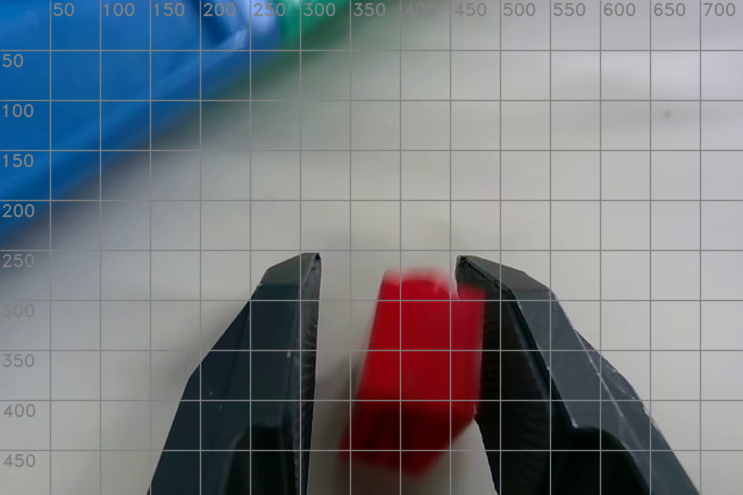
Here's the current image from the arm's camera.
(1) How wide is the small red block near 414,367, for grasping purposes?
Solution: 1.6cm.
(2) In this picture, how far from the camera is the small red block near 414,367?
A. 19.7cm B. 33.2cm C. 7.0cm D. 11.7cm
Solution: C
